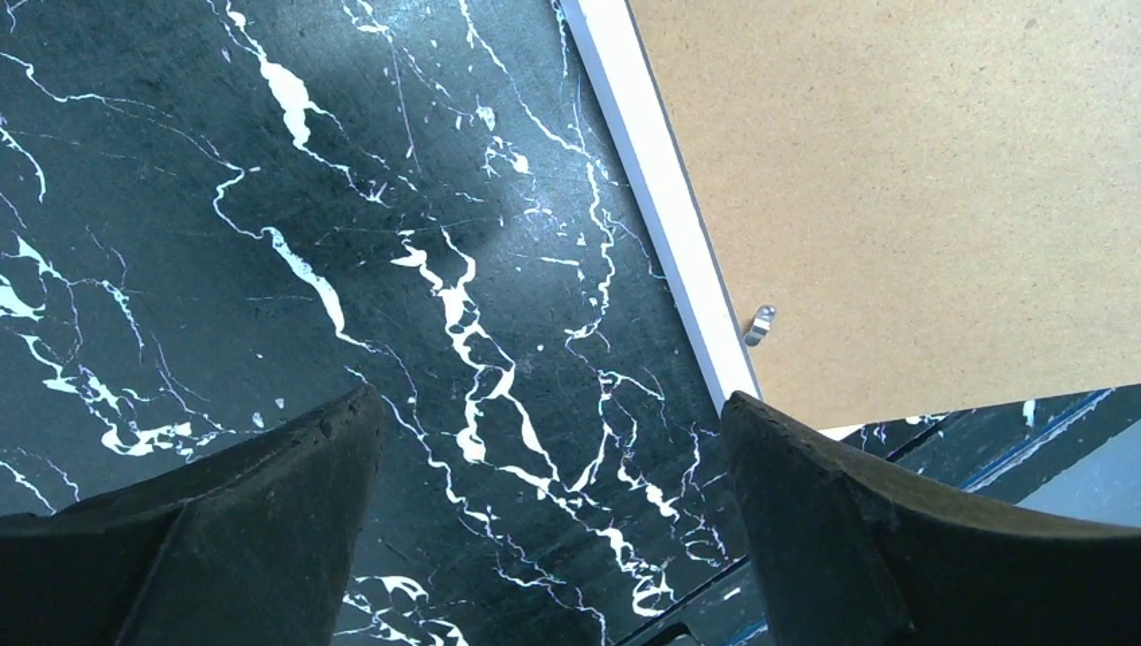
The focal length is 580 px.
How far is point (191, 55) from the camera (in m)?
0.19
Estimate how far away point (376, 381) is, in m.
0.25
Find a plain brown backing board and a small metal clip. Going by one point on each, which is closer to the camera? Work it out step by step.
Plain brown backing board: at (908, 133), depth: about 20.9 cm
Small metal clip: at (762, 322), depth: about 27.3 cm
Compare the depths: 20.9 < 27.3
Answer: plain brown backing board
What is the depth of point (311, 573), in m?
0.11
